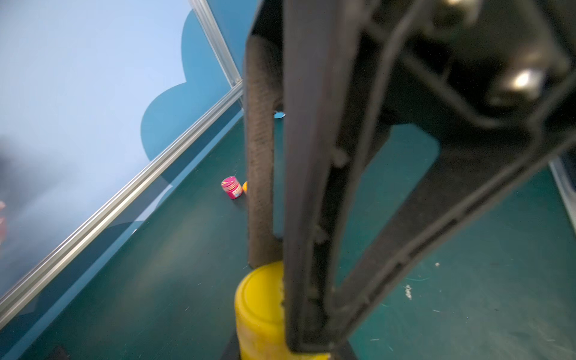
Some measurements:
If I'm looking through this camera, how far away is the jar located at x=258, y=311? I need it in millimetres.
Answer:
66 millimetres.
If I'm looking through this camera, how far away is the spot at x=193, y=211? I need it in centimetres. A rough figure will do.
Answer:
44 centimetres.
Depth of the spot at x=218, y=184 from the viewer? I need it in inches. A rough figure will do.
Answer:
19 inches.
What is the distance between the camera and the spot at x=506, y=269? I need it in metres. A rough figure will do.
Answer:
0.19 metres.
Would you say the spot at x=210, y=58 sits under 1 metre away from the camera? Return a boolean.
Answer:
True
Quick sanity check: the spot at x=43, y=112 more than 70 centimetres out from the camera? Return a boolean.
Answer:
False
